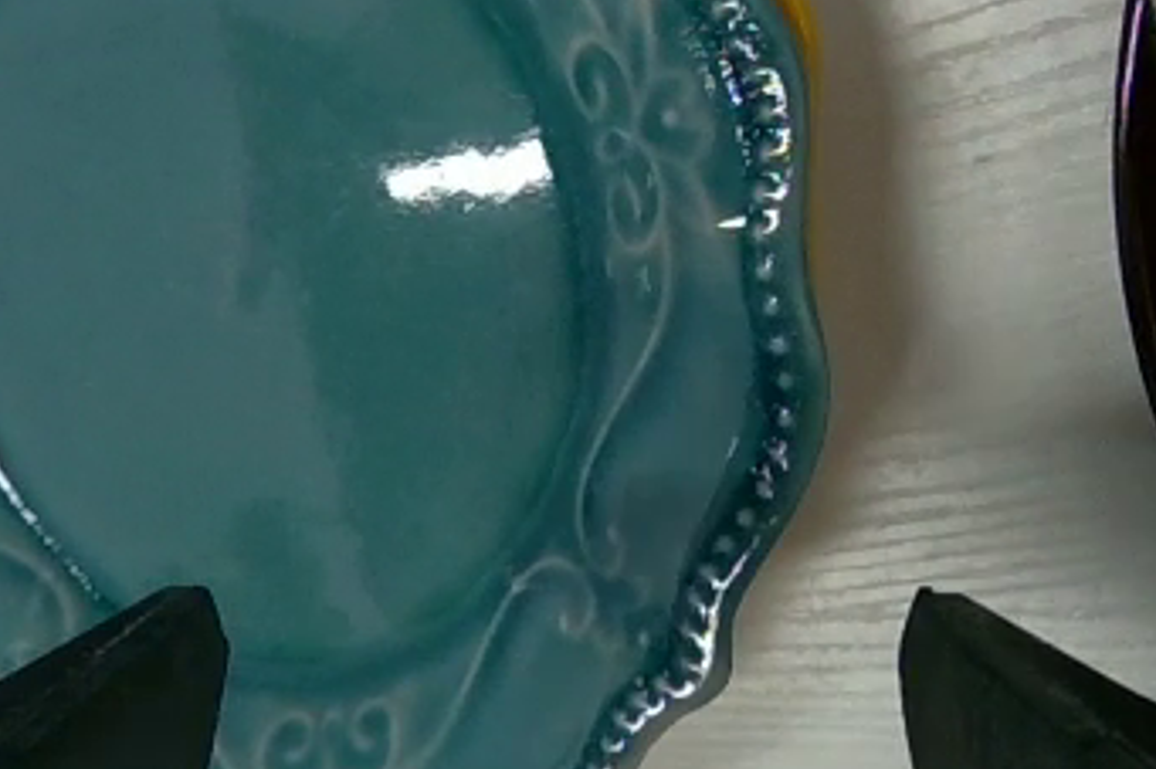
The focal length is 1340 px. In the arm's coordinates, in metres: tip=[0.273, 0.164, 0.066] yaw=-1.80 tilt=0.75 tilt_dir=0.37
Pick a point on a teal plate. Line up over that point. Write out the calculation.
Teal plate: pixel (276, 86)
Spot straight below the gripper: (670, 536)
Gap right in the image ~ -0.070 m
Gap up in the image ~ 0.058 m
Image right, in the arm's axes = (cos(yaw), sin(yaw)) = (cos(-1.80), sin(-1.80)) = (-0.227, -0.974)
Image up, in the arm's axes = (-sin(yaw), cos(yaw)) = (0.974, -0.227)
Move = gap right * image right + gap up * image up = -0.070 * (-0.227, -0.974) + 0.058 * (0.974, -0.227) = (0.072, 0.055) m
Goal = tip + move = (0.273, 0.164) + (0.072, 0.055) = (0.345, 0.219) m
Distance to move = sqrt(0.072**2 + 0.055**2) = 0.091 m
Lined up to begin with (within 0.02 m)? 0.091 >= 0.02, so no
